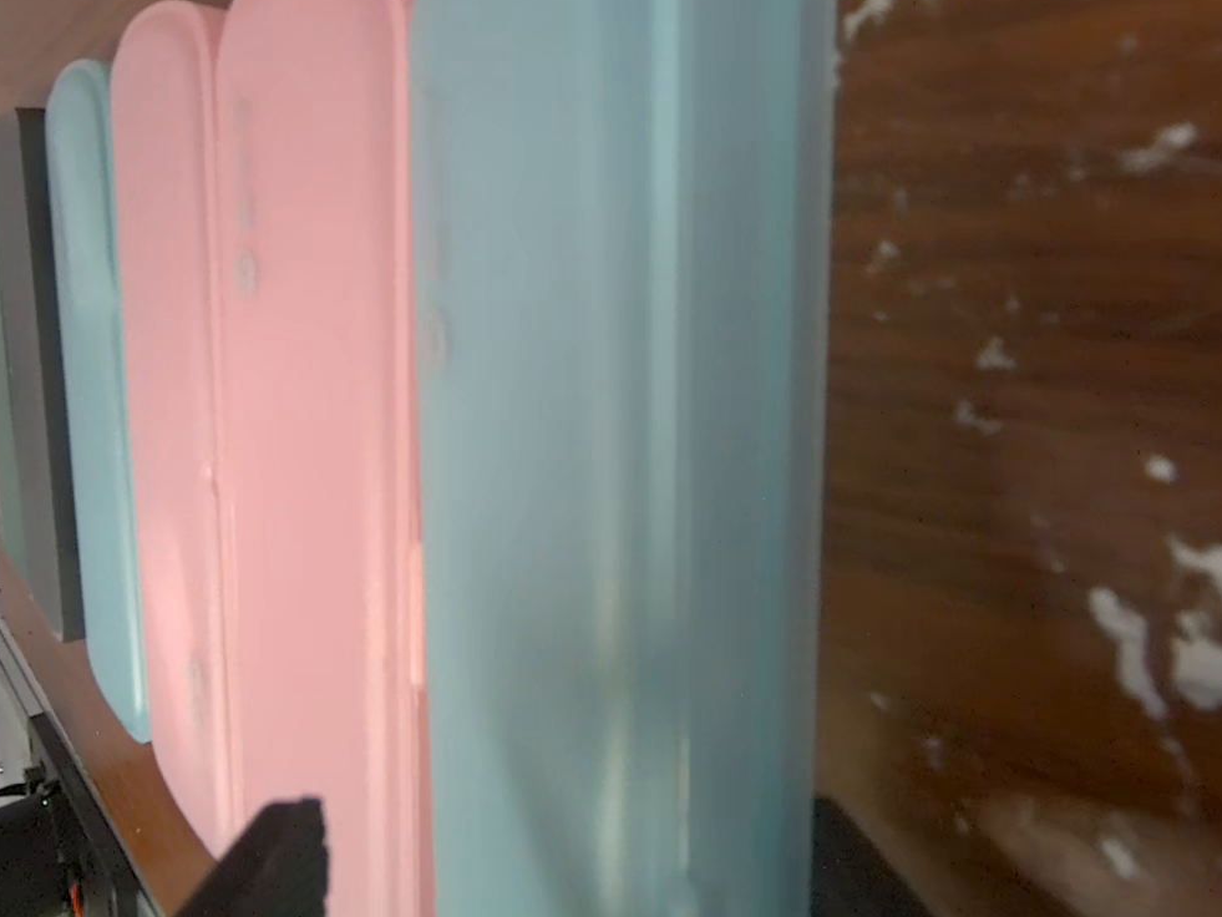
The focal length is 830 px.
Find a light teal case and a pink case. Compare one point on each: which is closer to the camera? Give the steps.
Light teal case: pixel (625, 9), depth ≈ 8.6 cm
Pink case: pixel (161, 81), depth ≈ 21.4 cm
Compare the depths: 8.6 < 21.4
Closer: light teal case
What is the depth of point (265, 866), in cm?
8.5
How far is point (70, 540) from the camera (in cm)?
33.1
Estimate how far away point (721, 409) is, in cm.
8.5
